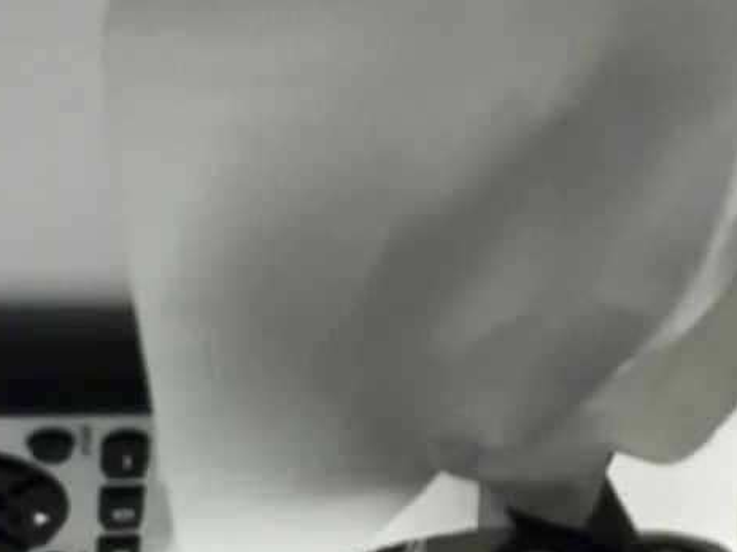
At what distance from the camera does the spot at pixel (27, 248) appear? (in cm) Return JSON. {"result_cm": 16.3}
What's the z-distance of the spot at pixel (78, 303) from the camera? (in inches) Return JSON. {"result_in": 6.7}
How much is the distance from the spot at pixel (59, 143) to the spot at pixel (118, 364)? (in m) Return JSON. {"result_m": 0.033}
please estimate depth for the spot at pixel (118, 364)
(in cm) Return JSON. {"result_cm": 16.6}
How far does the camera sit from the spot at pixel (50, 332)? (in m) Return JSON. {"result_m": 0.167}
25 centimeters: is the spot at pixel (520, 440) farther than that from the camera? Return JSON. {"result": false}
